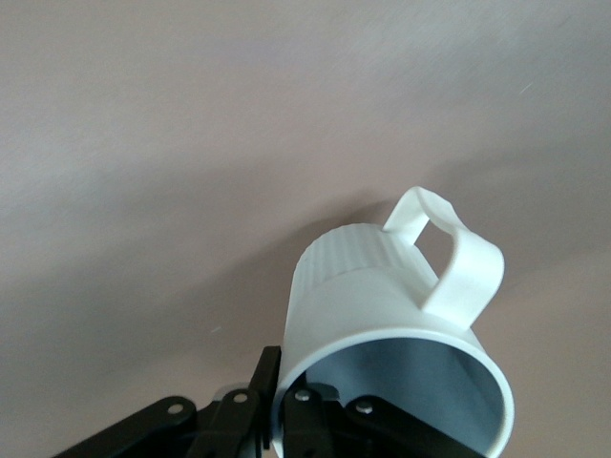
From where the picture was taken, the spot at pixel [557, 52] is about 21.7 centimetres away.
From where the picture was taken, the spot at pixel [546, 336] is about 27.5 centimetres away.
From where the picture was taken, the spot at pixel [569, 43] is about 21.6 centimetres away.
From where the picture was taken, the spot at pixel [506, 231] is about 24.9 centimetres away.
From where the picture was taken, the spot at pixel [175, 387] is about 27.3 centimetres away.
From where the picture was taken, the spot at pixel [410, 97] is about 22.2 centimetres away.
